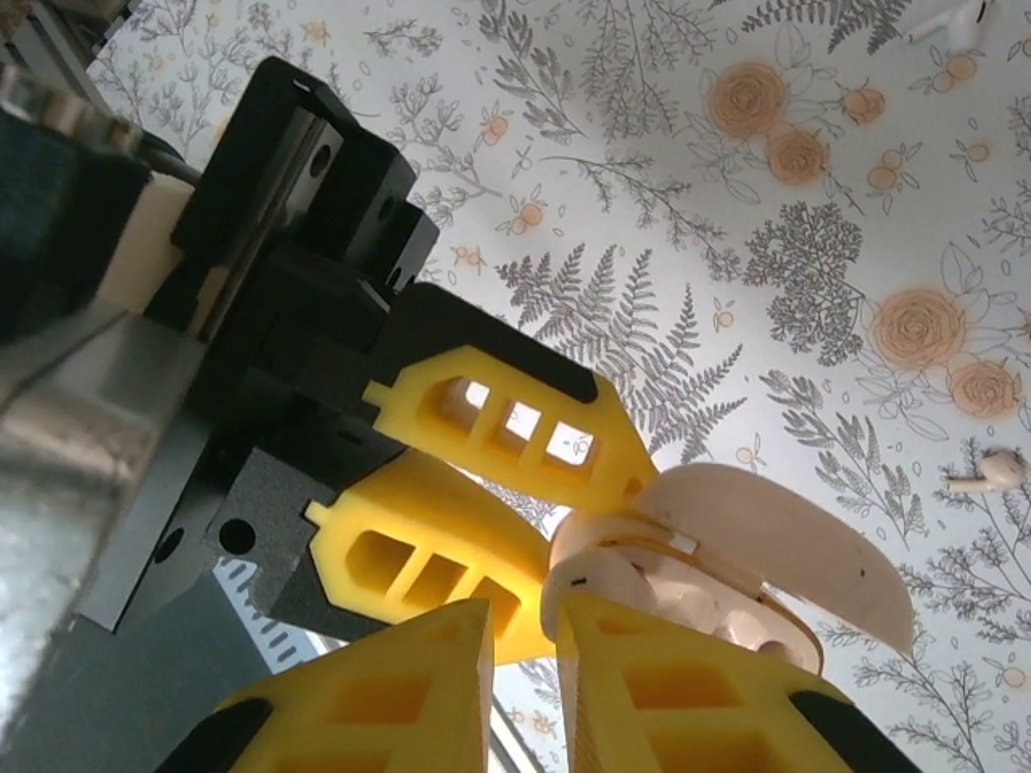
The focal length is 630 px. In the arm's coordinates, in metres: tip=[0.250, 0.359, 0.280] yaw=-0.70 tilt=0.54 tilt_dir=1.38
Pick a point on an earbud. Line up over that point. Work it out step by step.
Earbud: at (1004, 474)
Going straight down, the gripper lands at: (659, 461)
Gap right in the picture ≈ 0.160 m
Gap up in the picture ≈ -0.004 m
Picture right, in the arm's axes = (cos(yaw), sin(yaw)) = (cos(-0.70), sin(-0.70)) = (0.765, -0.644)
Picture up, in the arm's axes = (-sin(yaw), cos(yaw)) = (0.644, 0.765)
Move = gap right × picture right + gap up × picture up = 0.160 × (0.765, -0.644) + (-0.004) × (0.644, 0.765) = (0.120, -0.106) m
New position = tip + move = (0.250, 0.359) + (0.120, -0.106) = (0.370, 0.253) m
Distance to move = √(0.120² + (-0.106)²) = 0.160 m
Already lined up (within 0.02 m)? 0.160 ≥ 0.02, so no
